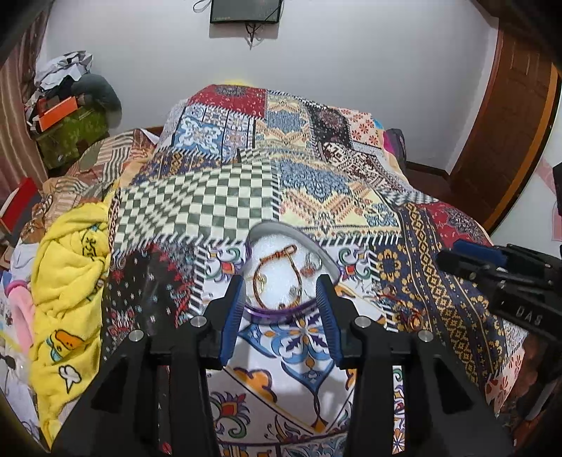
> Next, the distance between the point at (x=163, y=290) and the point at (x=307, y=319). Measure in centimeters. Answer in a sentence.
The distance of the point at (x=163, y=290) from the point at (x=307, y=319) is about 14.9 centimeters.
> If you stretched a string from the point at (x=124, y=226) straight to the point at (x=412, y=168), how long would it be in centimeters? Answer in a sentence.
The distance of the point at (x=124, y=226) from the point at (x=412, y=168) is about 218.3 centimeters.
> What's the straight distance from the point at (x=424, y=72) over to the point at (x=120, y=305) in centimeters? Answer in a sentence.
The distance of the point at (x=424, y=72) from the point at (x=120, y=305) is about 199.9 centimeters.
> When you look at this photo, can you tell me which of the two, the point at (x=412, y=168) or the point at (x=120, y=305), is positioned farther away from the camera that took it? Answer in a sentence.
Between the point at (x=412, y=168) and the point at (x=120, y=305), the object deeper in the scene is the point at (x=412, y=168).
> What depth would a depth sensor at the camera report for the point at (x=124, y=226) in centimeters? Answer in a sentence.
The point at (x=124, y=226) lies at roughly 25.5 centimeters from the camera.
